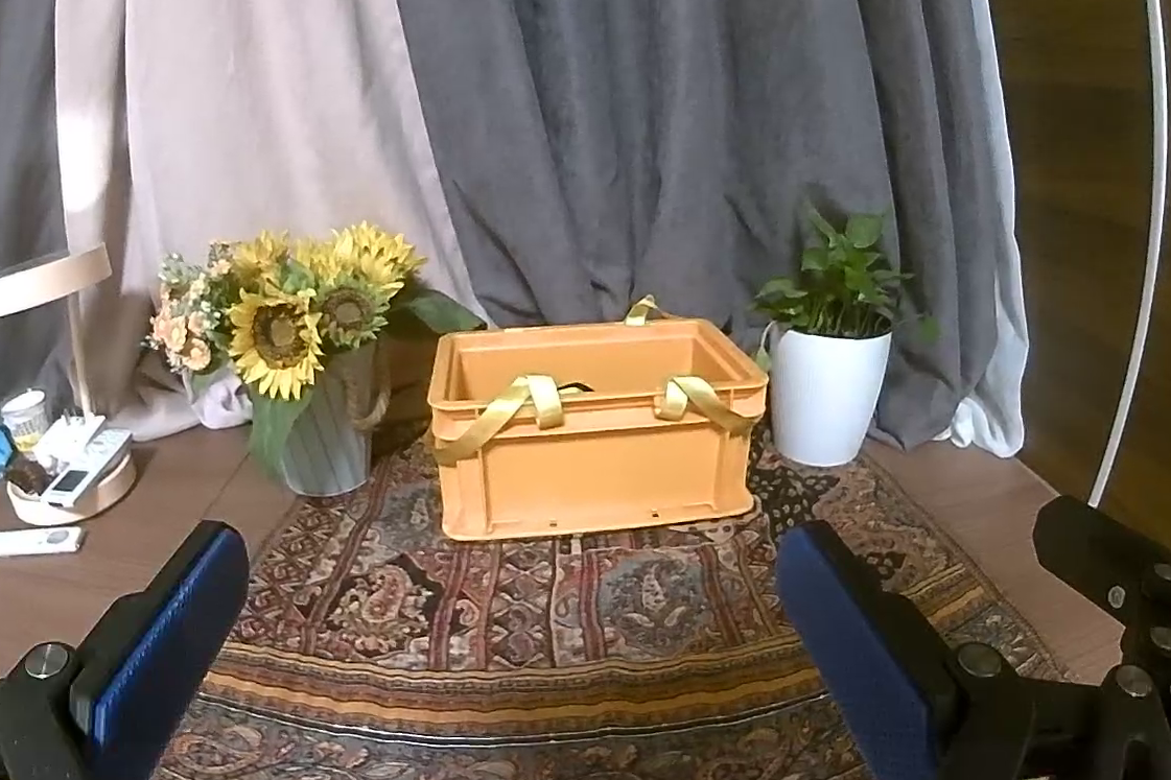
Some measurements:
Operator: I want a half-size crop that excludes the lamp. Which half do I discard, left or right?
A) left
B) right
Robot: A)
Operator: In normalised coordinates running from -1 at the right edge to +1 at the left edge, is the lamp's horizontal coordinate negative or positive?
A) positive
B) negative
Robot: A)
